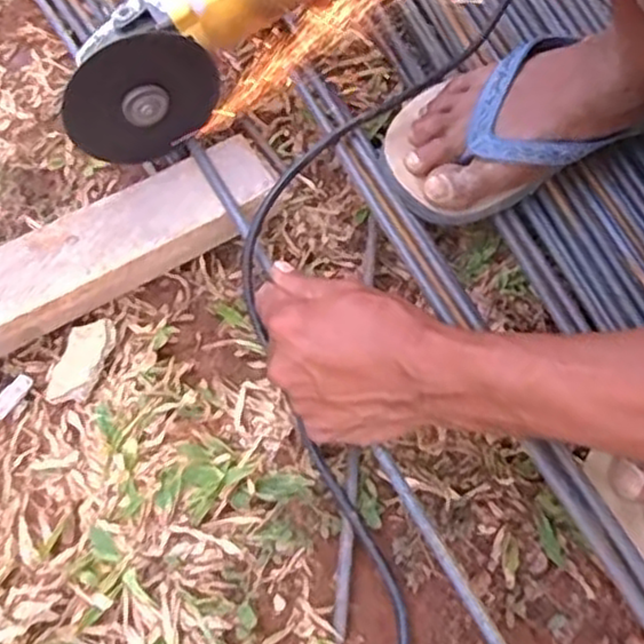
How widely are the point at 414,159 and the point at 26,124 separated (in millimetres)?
306

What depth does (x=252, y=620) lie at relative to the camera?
0.433 metres

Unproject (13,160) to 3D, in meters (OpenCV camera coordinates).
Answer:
(-0.232, -0.122, 0.564)

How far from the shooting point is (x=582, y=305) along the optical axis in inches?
19.22

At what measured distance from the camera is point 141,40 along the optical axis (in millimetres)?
450

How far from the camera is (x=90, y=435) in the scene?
48.2cm

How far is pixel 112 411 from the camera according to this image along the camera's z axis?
0.482 meters

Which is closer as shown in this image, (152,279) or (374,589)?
(374,589)

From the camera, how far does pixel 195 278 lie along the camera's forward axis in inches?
20.89

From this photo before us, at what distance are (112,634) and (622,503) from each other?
287 millimetres

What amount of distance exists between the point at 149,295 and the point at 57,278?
0.062 m

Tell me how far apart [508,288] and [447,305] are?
0.101m

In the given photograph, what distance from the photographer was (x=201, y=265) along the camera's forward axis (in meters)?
0.531

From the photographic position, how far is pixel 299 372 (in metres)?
0.411

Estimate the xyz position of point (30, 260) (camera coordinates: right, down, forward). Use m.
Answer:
(-0.188, -0.041, 0.492)

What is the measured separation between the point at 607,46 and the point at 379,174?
17.4 cm

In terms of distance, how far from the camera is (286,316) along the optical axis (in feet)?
1.357

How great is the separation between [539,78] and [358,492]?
297 mm

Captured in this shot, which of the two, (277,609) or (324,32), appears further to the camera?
(324,32)

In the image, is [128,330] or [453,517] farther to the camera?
[128,330]

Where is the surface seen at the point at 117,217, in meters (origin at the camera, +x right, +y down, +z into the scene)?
(-0.137, -0.070, 0.504)
